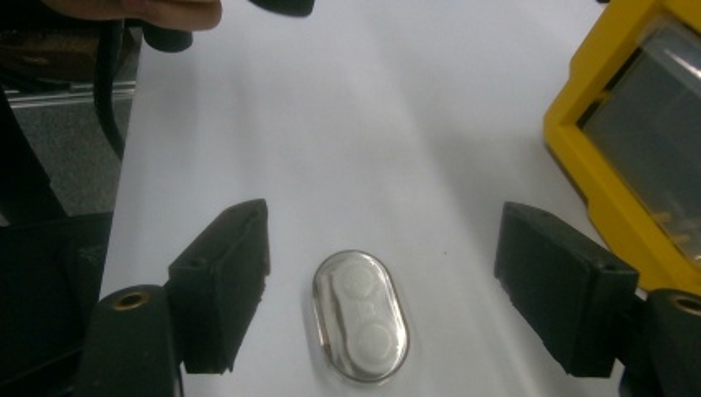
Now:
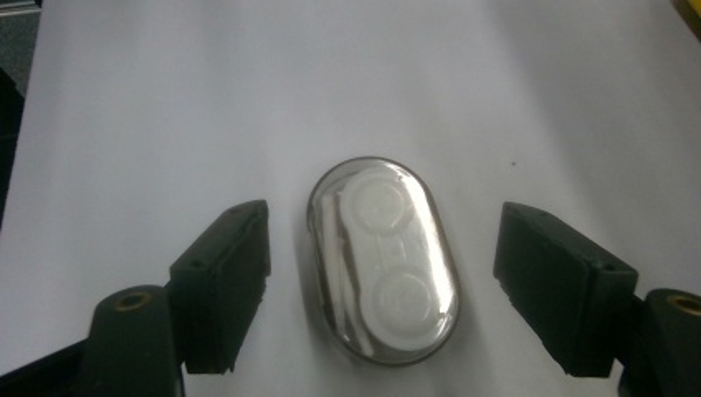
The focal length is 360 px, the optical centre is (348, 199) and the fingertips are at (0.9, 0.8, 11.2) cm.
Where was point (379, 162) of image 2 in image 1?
[357, 254]
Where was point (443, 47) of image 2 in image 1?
[399, 175]
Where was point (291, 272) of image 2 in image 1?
[300, 327]
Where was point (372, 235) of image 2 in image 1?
[353, 300]
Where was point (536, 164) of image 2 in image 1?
[460, 253]
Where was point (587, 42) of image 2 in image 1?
[491, 168]
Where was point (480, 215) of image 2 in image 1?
[423, 287]
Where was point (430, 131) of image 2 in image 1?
[391, 232]
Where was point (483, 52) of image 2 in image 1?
[425, 178]
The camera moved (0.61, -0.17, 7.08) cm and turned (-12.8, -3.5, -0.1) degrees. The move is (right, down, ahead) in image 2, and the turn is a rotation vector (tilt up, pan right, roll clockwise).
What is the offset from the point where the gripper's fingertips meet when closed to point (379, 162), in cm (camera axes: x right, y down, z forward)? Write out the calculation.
Match in image 1: (357, 254)
Lens distortion: small
Corrected for the turn = (357, 254) rotated by (12.8, 3.5, 0.1) degrees = (379, 173)
Disparity in y = 173 − 162 = 11 px
Pixels from centre = 173 − 199 = -26 px
Depth = (focal length × move down − pixels from centre × move ahead) / disparity = (360 × (-0.17) − (-26) × 7.08) / 11 = (-61.2 − (-184.08)) / 11 = 122.88 / 11 = 11.2 cm
Right of the camera = (x − centre x) × depth / focal length = (379 − 348) × 11.2 / 360 = 1.0 cm
Down from the camera = (y − centre y) × depth / focal length = (162 − 199) × 11.2 / 360 = -1.2 cm
Offset = (right, down, depth) − fingertips = (1.0, -1.2, 11.2) − (0.9, 0.8, 11.2) = (0.1, -2.0, 0.0) cm
Between the fingers? no
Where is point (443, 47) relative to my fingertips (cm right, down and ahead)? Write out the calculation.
Match in image 1: (399, 175)
Lens distortion: small
Corrected for the turn = (399, 175) rotated by (12.8, 3.5, 0.1) degrees = (424, 91)
Disparity in y = 91 − 47 = 44 px
Pixels from centre = 91 − 199 = -108 px
Depth = (focal length × move down − pixels from centre × move ahead) / disparity = (360 × (-0.17) − (-108) × 7.08) / 44 = (-61.2 − (-764.64)) / 44 = 703.44 / 44 = 16.0 cm
Right of the camera = (x − centre x) × depth / focal length = (443 − 348) × 16.0 / 360 = 4.2 cm
Down from the camera = (y − centre y) × depth / focal length = (47 − 199) × 16.0 / 360 = -6.8 cm
Offset = (right, down, depth) − fingertips = (4.2, -6.8, 16.0) − (0.9, 0.8, 11.2) = (3.3, -7.6, 4.8) cm
Between the fingers? no
